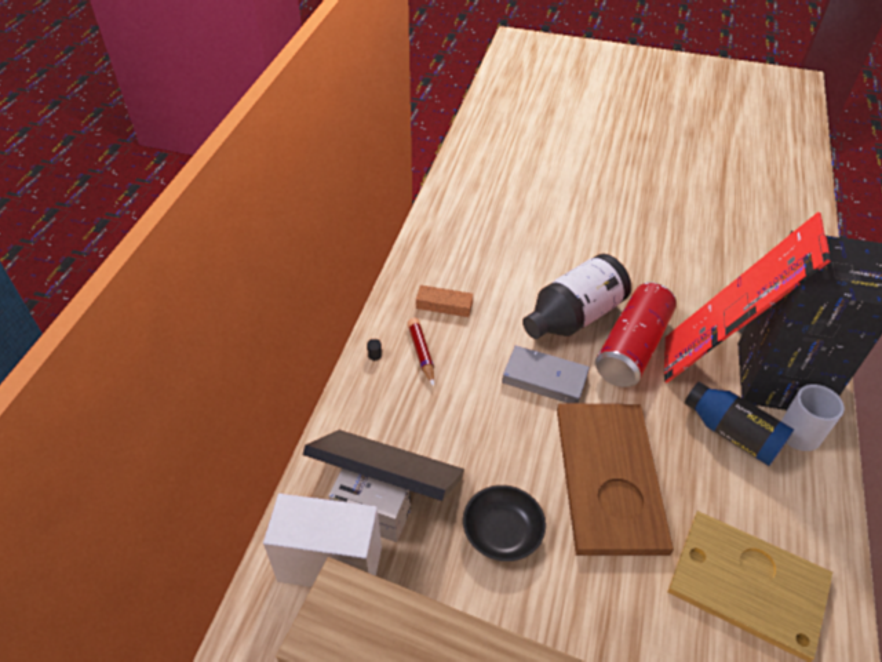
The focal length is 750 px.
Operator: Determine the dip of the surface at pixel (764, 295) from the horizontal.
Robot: 65°
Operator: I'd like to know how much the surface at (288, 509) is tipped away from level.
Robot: 0°
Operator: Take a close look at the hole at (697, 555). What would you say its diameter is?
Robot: 0.6 in
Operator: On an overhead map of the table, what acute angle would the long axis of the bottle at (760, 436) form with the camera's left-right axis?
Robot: 42°
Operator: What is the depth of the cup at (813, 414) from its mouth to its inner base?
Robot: 2.1 in
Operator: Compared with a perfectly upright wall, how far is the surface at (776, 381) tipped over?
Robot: 0°
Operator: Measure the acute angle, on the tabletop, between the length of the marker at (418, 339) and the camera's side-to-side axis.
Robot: 75°
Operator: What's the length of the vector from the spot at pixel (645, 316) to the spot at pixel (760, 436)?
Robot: 7.0 in
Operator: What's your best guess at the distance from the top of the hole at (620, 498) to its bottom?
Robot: 0.2 in
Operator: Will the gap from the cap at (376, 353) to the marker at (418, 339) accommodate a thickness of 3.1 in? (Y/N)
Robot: N
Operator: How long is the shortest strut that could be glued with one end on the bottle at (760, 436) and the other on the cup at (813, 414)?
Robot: 0.2 in
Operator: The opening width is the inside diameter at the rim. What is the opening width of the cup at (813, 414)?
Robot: 1.6 in
